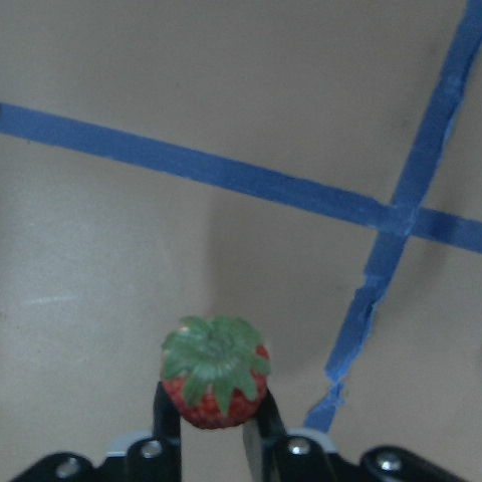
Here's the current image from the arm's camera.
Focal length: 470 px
- how much up/down does the arm need to go, in the tool frame, to face the strawberry straight on
(in millimetres)
- 27 mm up.
